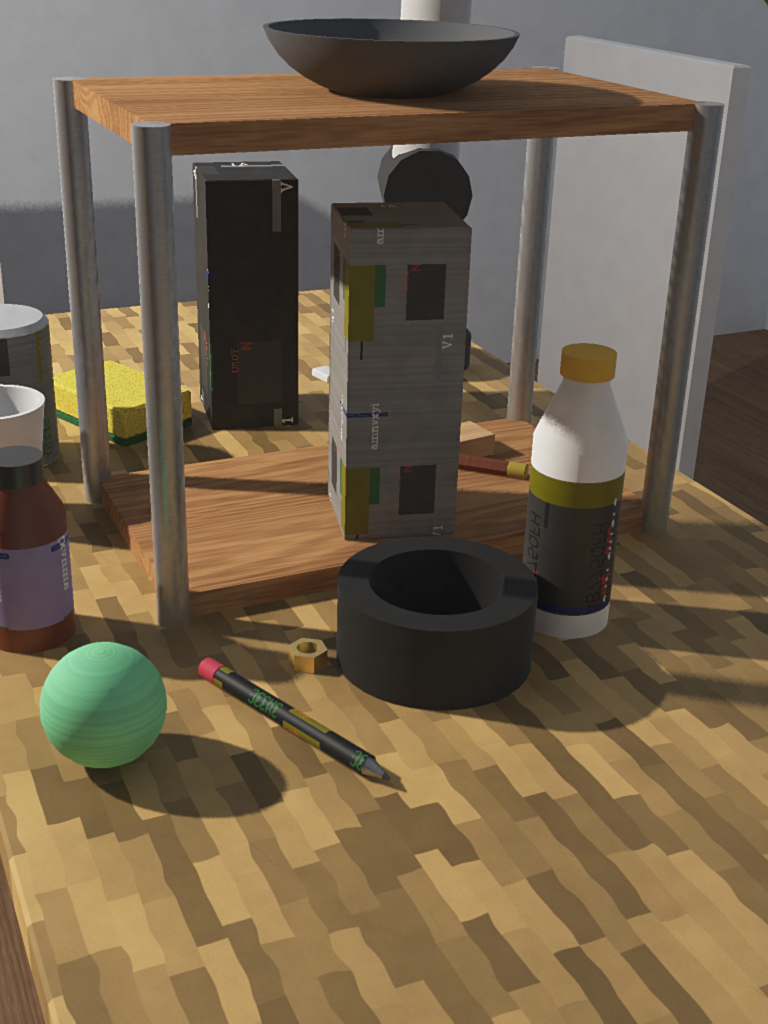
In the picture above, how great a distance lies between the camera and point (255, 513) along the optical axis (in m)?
0.855

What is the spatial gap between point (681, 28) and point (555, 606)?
3524 mm

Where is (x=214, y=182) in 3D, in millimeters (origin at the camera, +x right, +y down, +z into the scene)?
(-124, -242, 948)

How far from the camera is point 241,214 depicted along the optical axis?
37.93 inches

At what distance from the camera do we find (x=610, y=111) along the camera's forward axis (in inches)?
29.28

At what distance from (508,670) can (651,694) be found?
8.1cm

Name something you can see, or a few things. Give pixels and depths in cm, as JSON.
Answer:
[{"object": "box", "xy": [247, 292], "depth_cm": 98.9}]

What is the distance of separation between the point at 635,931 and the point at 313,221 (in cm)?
320.1

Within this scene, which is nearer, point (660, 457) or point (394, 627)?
point (394, 627)

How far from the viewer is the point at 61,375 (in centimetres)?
104.8

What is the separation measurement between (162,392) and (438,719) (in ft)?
0.740

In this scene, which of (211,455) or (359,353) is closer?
(359,353)

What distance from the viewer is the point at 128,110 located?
677mm

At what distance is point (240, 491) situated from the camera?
887mm

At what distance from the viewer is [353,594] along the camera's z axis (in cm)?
69.1

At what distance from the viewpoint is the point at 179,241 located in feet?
11.237

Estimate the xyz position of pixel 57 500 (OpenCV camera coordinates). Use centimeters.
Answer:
(-17.9, -0.6, 70.7)

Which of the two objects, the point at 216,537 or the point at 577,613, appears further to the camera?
the point at 216,537
